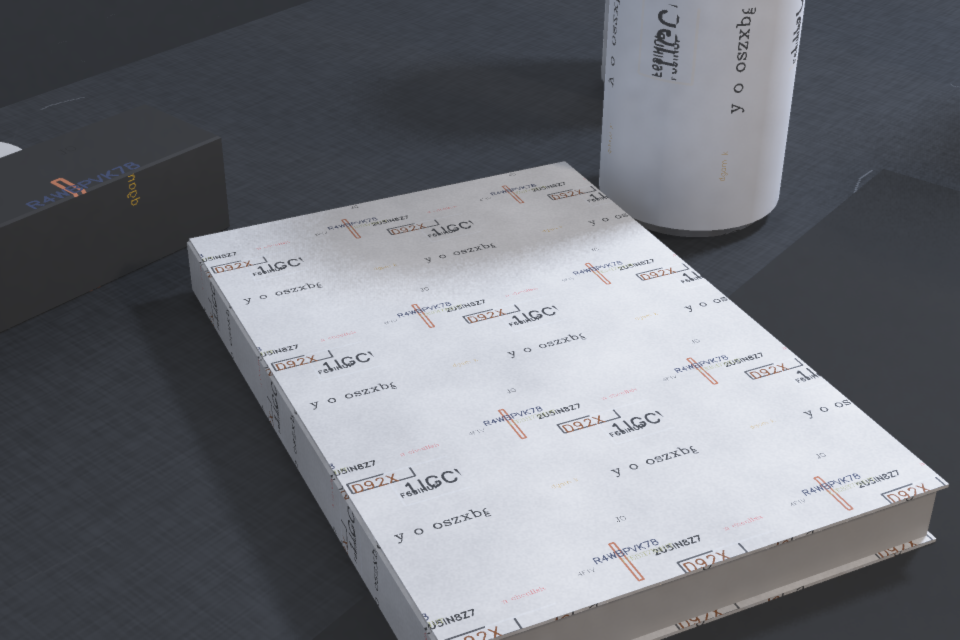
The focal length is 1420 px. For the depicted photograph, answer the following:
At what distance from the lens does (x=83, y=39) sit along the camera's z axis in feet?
9.160

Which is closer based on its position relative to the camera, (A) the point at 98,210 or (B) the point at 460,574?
(B) the point at 460,574

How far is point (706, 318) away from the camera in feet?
1.405

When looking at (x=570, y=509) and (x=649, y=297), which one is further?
(x=649, y=297)

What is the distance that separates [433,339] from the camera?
0.417 metres

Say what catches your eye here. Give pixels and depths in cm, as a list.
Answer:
- book (548, 416): 38.5 cm

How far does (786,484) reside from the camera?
361 mm

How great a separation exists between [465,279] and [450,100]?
187 mm

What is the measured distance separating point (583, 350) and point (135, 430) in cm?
13.2

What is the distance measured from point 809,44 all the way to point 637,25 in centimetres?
22.5

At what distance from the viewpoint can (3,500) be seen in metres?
0.385

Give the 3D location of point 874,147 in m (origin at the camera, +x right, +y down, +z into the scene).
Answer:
(0.160, -0.070, 0.578)

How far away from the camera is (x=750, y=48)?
0.470m

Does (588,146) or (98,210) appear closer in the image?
(98,210)

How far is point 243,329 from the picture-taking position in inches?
16.65

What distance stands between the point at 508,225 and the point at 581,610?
18.3 cm

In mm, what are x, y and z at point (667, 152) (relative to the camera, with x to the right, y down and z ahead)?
(65, -58, 491)

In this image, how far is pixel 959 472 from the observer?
39.7 cm
